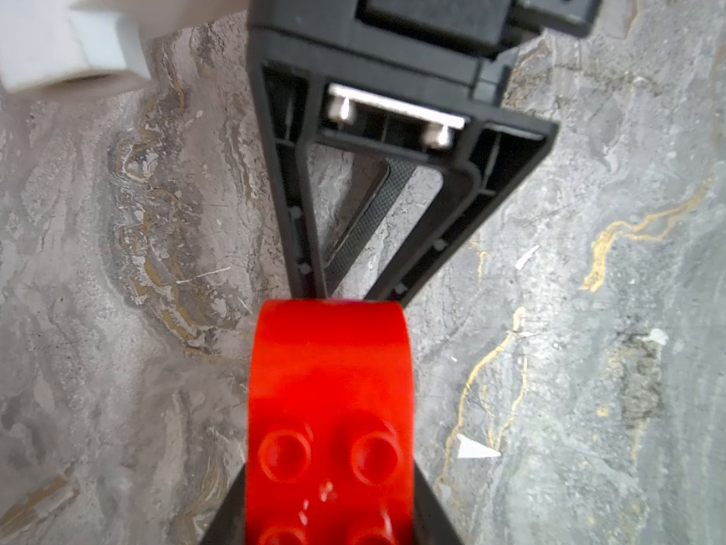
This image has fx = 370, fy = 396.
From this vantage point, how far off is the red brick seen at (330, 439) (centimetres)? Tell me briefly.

7.2 cm, roughly.

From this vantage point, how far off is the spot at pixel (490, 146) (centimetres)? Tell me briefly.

8.8 cm, roughly.

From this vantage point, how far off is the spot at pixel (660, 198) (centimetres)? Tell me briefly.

18.1 cm, roughly.

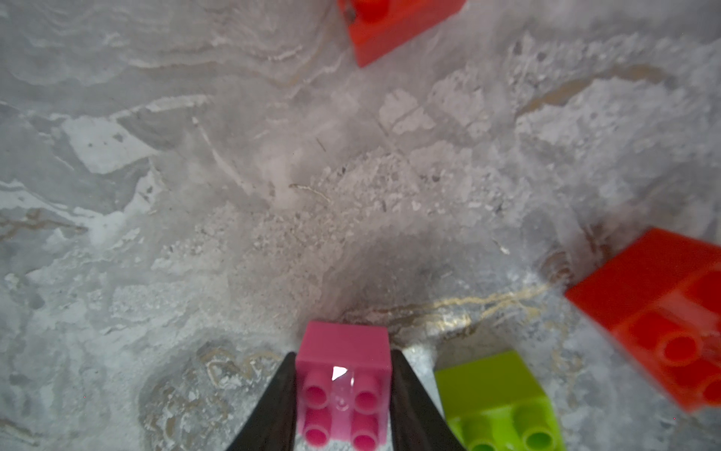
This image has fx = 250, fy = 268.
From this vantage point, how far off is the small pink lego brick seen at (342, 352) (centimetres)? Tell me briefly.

8.2 cm, roughly.

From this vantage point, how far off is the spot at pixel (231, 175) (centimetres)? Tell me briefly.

9.4 cm, roughly.

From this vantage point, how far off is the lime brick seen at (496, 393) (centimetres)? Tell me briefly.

8.3 cm, roughly.

